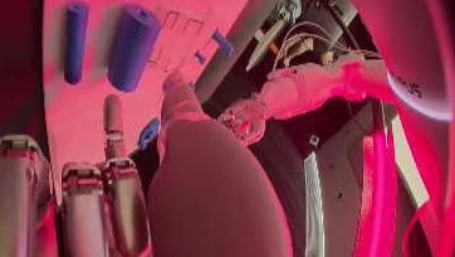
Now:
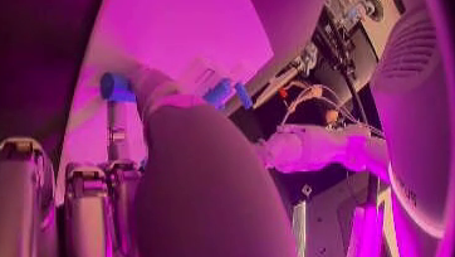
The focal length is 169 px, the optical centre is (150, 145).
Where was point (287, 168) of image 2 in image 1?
[285, 114]
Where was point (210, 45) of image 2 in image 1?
out of view
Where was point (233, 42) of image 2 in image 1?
out of view
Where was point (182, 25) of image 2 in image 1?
out of view
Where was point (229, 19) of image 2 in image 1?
out of view
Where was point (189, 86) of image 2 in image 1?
[158, 37]
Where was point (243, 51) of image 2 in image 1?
out of view
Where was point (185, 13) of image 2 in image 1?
out of view
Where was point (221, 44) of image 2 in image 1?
out of view
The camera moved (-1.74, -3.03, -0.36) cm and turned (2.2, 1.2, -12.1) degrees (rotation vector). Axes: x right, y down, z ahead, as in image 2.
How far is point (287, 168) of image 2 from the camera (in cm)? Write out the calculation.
Match in image 1: (285, 114)
Lens distortion: too large to triangulate
Estimated depth ≈ 38.3 cm
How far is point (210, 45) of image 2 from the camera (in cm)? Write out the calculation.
Match in image 1: out of view, so can't triangulate
Estimated depth ≈ 14.6 cm
